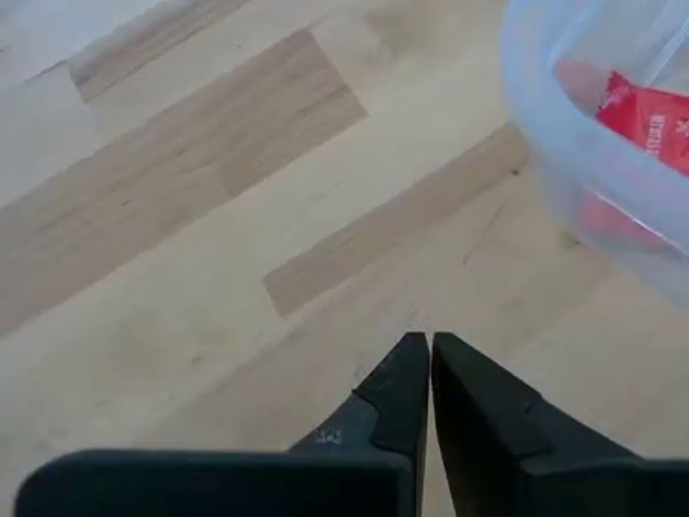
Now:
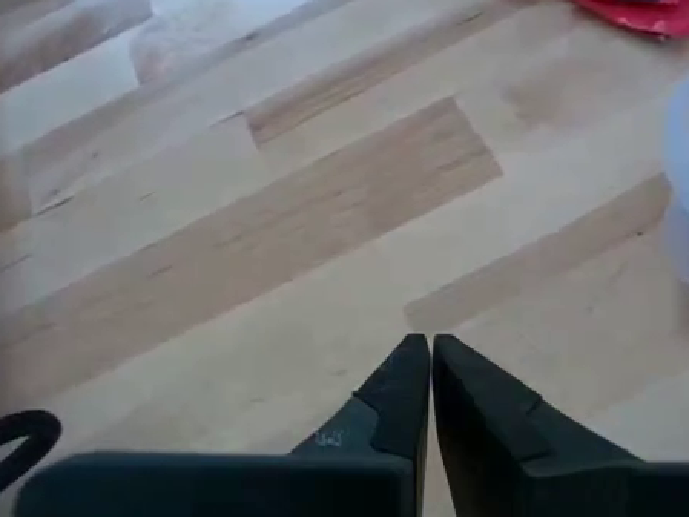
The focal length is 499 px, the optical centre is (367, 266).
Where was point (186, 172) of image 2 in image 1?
[1, 140]
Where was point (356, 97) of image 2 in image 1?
[199, 34]
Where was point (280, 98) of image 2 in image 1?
[108, 42]
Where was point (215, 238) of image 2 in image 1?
[42, 217]
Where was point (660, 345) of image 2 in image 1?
[540, 293]
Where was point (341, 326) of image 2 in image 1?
[195, 306]
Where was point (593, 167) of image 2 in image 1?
[465, 100]
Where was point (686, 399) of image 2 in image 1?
[568, 349]
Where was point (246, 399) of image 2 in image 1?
[92, 403]
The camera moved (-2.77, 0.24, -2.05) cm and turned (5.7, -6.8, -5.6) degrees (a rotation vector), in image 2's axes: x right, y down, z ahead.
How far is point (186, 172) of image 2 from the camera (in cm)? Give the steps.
In image 1: (1, 140)
Lens distortion: small
With the camera's turn undone = (1, 140) rotated by (-5.7, 6.8, 5.6) degrees = (102, 170)
Disparity in x = 102 − 186 = -84 px
Pixels from centre = 102 − 367 = -265 px
Depth = (focal length × move right − pixels from centre × move ahead) / disparity = (499 × (-2.77) − (-265) × (-2.05)) / (-84) = (-1382.23 − 543.25) / (-84) = -1925.48 / (-84) = 22.9 cm
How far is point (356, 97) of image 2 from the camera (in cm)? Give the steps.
In image 1: (199, 34)
Lens distortion: small
With the camera's turn undone = (199, 34) rotated by (-5.7, 6.8, 5.6) degrees = (287, 86)
Disparity in x = 287 − 356 = -69 px
Pixels from centre = 287 − 367 = -80 px
Depth = (focal length × move right − pixels from centre × move ahead) / disparity = (499 × (-2.77) − (-80) × (-2.05)) / (-69) = (-1382.23 − 164) / (-69) = -1546.23 / (-69) = 22.4 cm
